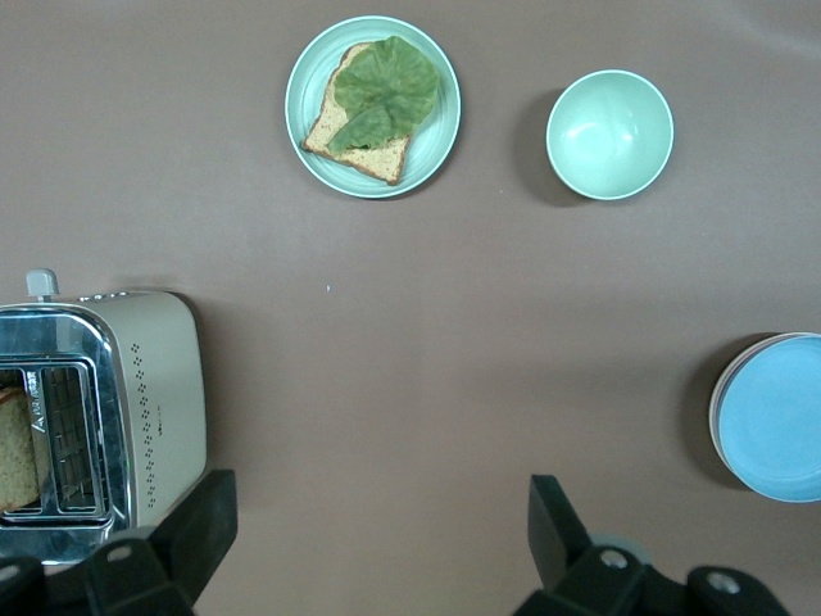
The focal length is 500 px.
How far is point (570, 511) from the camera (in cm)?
12.8
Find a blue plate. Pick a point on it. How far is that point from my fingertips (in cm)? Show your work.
Where the fingertips would meet: at (383, 501), depth ≈ 16.4 cm
Blue plate: at (776, 417), depth ≈ 59.9 cm
Forward = object depth − fingertip depth = 59.9 − 16.4 = 43.5 cm
Right of the fingertips ≈ 45.1 cm
Down from the fingertips ≈ 6.4 cm
Distance = √(forward² + right² + down²) = √(43.5² + 45.1² + 6.4²) = 63.0 cm
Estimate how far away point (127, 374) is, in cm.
45.9
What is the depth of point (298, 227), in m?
0.600
